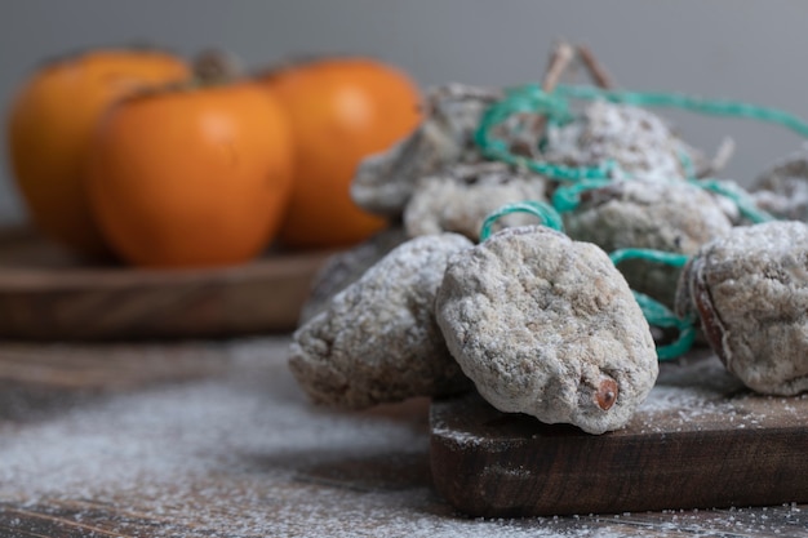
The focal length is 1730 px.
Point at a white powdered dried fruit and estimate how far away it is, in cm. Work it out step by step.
Location: (547, 329)
Opposite edges: (454, 257), (640, 401)
Span in the image = sqrt((640 - 454)^2 + (401 - 257)^2) = 235 px
Actual span: about 5.0 cm
Depth = focal length * actual span / span in the image = 1730 * 5.0 / 235 = 36.8 cm
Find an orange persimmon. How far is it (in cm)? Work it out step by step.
Location: (69, 129)
Opposite edges: (35, 225), (112, 49)
Span in the image = sqrt((112 - 35)^2 + (225 - 49)^2) = 192 px
Actual span: about 6.7 cm
Depth = focal length * actual span / span in the image = 1730 * 6.7 / 192 = 60.4 cm
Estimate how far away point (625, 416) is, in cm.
36.4
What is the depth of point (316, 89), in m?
0.609
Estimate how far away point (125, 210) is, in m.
0.566
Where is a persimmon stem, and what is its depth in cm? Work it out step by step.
Location: (216, 66)
Opposite edges: (194, 67), (240, 66)
Span in the image = sqrt((240 - 194)^2 + (67 - 66)^2) = 46 px
Actual span: about 1.6 cm
Depth = focal length * actual span / span in the image = 1730 * 1.6 / 46 = 60.2 cm
